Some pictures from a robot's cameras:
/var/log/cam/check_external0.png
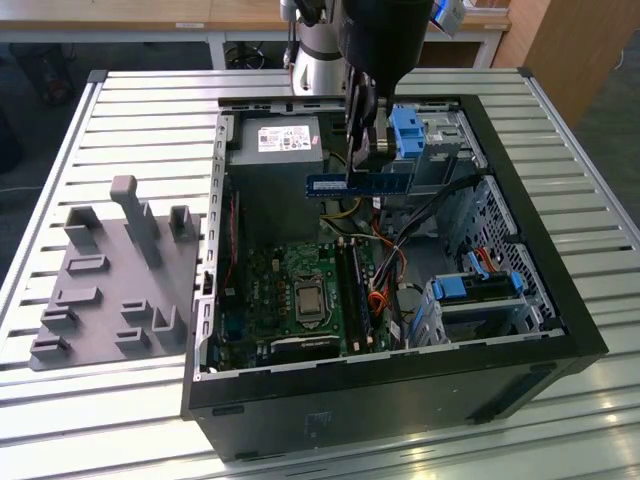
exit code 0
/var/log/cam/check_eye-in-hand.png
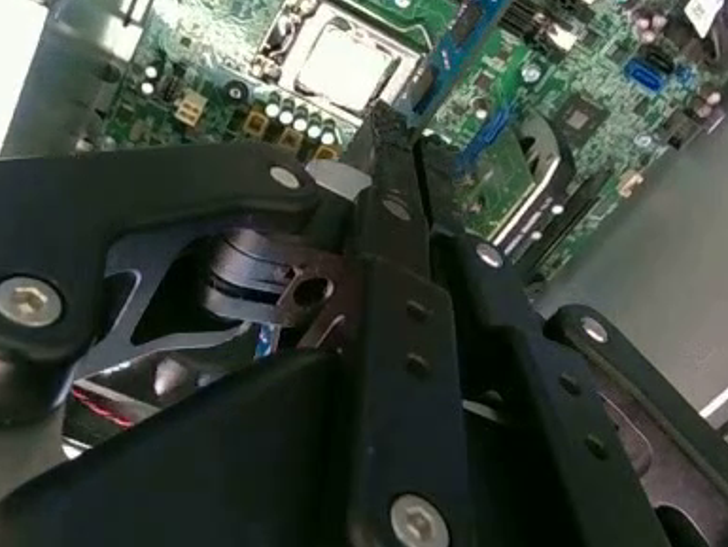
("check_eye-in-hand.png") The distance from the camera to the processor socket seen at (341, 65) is 329mm.
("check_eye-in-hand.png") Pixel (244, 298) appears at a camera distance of 110mm.
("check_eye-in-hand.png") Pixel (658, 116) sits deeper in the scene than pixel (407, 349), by 262mm.
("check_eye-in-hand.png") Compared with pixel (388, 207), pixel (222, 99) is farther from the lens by 220mm.
